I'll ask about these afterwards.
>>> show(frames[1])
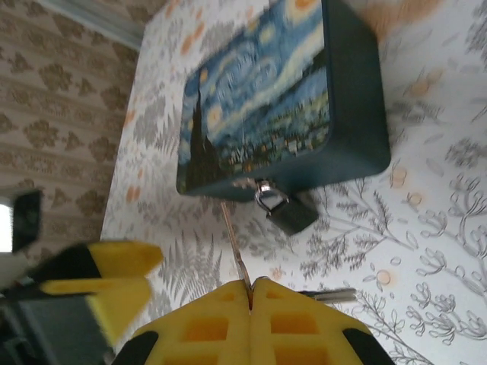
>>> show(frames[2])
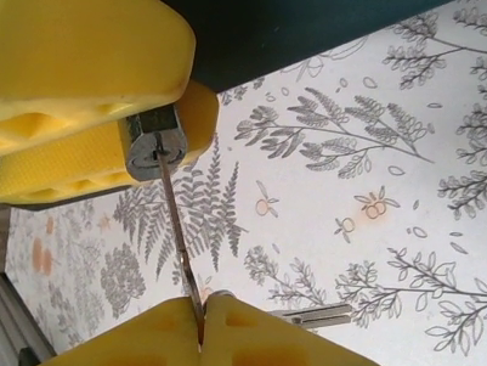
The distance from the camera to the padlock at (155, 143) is 9.3 centimeters.
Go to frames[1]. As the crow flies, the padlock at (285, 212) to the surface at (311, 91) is 9.9 centimeters.
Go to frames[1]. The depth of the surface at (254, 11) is 37.8 centimeters.
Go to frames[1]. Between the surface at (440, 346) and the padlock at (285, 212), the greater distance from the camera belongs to the padlock at (285, 212).
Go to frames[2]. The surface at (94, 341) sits 7.4 centimeters from the camera.
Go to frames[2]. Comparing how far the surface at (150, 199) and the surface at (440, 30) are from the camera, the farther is the surface at (150, 199).
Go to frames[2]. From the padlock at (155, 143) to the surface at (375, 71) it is 12.6 centimeters.
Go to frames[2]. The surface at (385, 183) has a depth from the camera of 18.7 centimeters.
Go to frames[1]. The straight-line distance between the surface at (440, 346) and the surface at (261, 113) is 17.5 centimeters.
